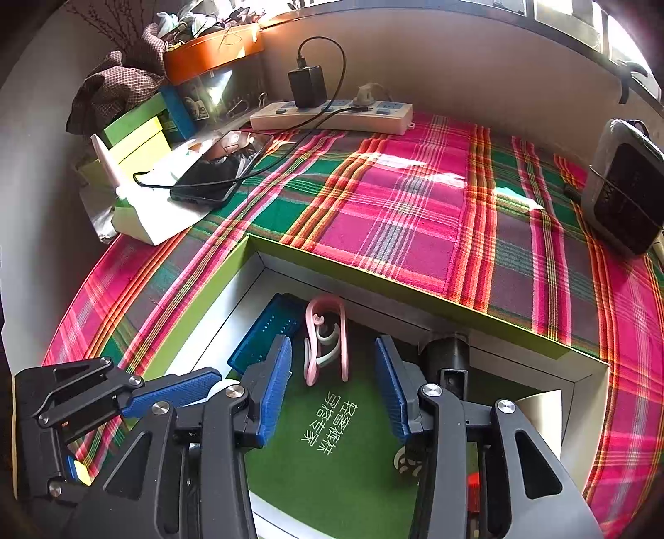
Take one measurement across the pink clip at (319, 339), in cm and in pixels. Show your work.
Physical size: about 2.2 cm
Edge pixels: (305, 339), (346, 339)
Size in pixels = 346 - 305 = 41 px
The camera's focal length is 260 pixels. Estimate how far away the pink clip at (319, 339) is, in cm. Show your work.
Depth = focal length * physical size / size in pixels = 260 * 2.2 / 41 = 14.0 cm
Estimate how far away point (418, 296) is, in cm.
12.0
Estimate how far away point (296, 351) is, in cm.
14.4
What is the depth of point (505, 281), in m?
0.151
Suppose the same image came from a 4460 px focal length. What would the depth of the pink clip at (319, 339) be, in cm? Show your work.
Depth = focal length * physical size / size in pixels = 4460 * 2.2 / 41 = 239.3 cm
